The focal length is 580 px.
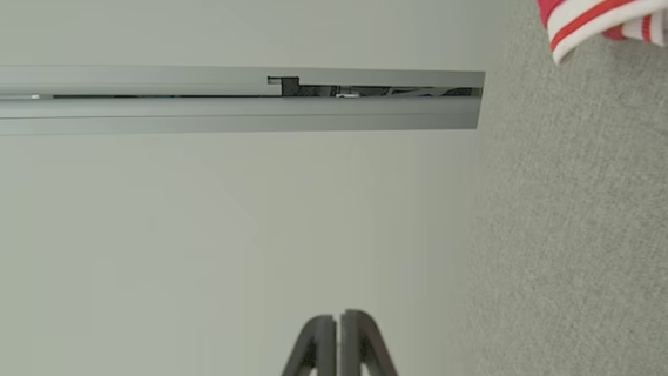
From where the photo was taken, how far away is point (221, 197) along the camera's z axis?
532mm

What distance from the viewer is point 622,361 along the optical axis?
22.4cm

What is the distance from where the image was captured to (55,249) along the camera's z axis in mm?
511

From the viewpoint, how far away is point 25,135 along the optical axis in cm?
47.8
